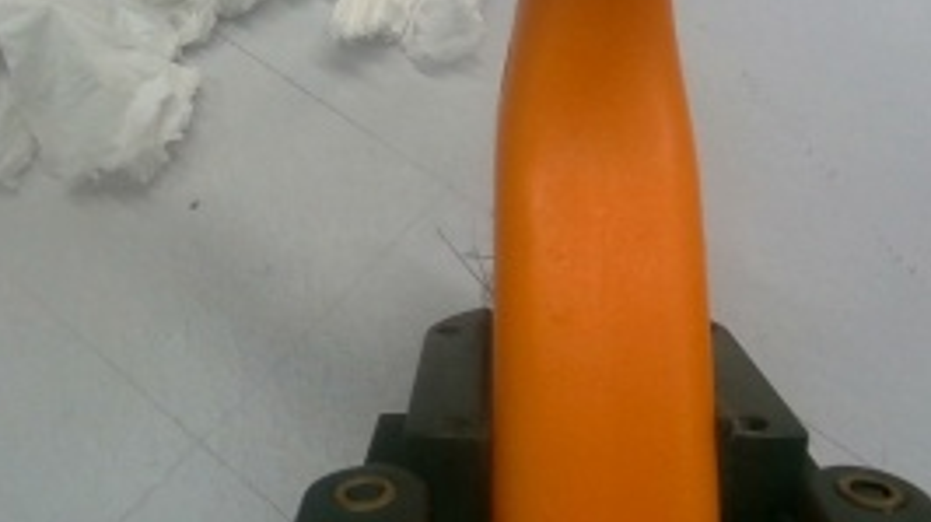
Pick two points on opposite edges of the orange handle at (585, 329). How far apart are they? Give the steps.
Actual size ≈ 2.2 cm
Endpoints: (495, 329), (708, 329)
Size in the image = 708 - 495 = 213 px
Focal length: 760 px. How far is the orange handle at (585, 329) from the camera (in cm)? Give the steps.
Depth = focal length × actual size / size in the image = 760 × 2.2 / 213 = 7.8 cm
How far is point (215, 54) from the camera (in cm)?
22.6
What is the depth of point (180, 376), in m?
0.184
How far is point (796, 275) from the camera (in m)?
0.201
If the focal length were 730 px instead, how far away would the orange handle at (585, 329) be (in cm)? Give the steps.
Depth = focal length × actual size / size in the image = 730 × 2.2 / 213 = 7.5 cm
